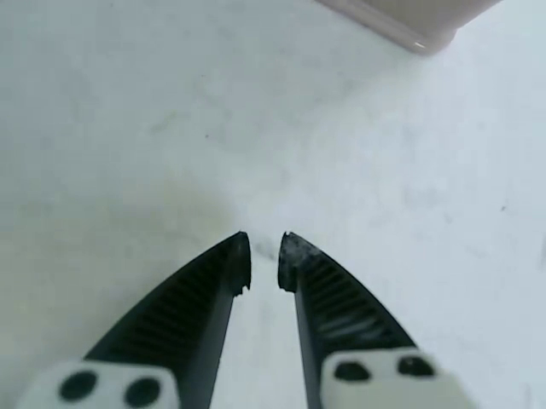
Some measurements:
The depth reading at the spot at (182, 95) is 17.5 centimetres.
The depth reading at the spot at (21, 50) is 15.8 centimetres.
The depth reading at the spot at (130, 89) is 16.9 centimetres.
